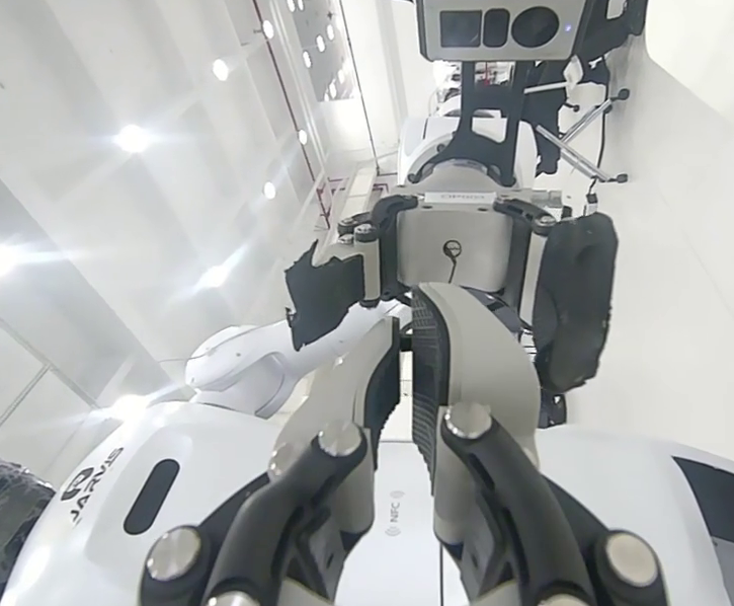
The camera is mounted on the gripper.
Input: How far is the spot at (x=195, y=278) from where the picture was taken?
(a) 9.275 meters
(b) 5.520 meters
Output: b
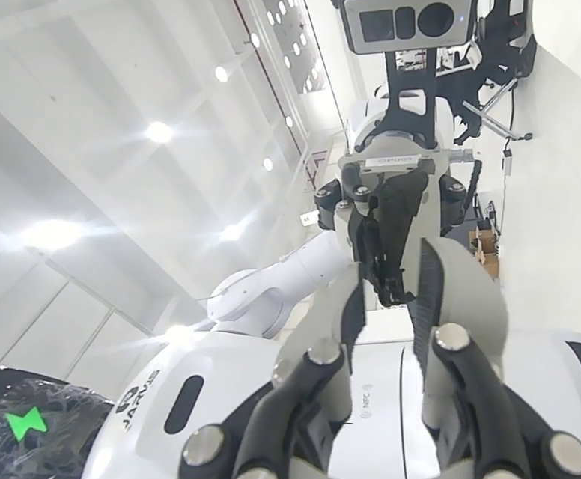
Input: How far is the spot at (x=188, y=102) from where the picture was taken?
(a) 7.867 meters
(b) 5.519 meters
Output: b
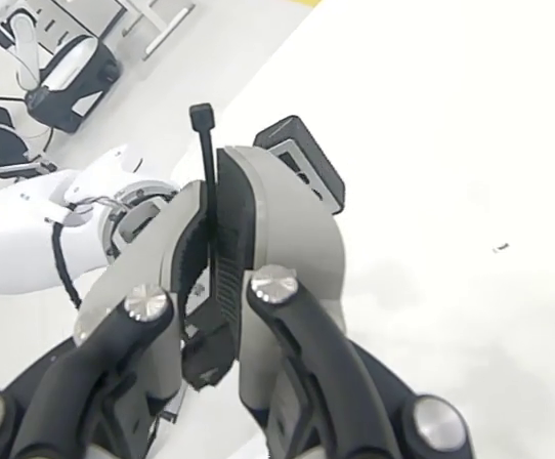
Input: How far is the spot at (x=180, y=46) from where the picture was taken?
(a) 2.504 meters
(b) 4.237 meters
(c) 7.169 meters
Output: a
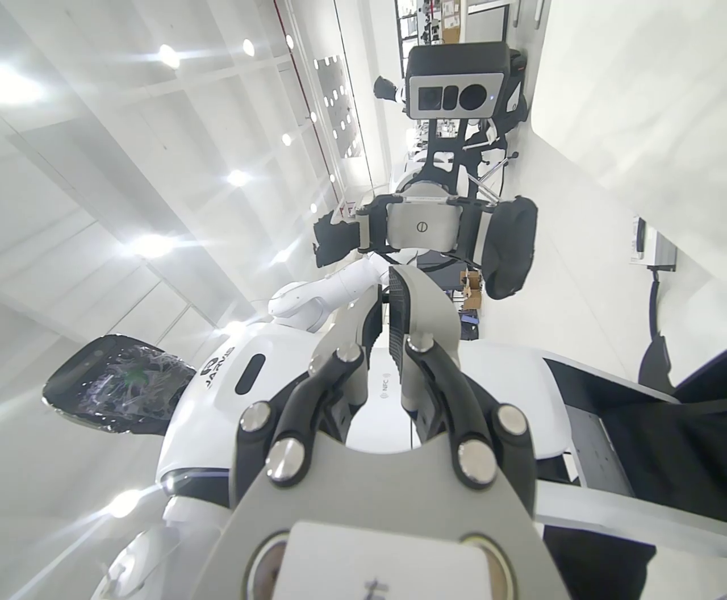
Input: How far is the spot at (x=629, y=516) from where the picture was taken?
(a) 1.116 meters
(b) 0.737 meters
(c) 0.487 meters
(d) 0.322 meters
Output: d
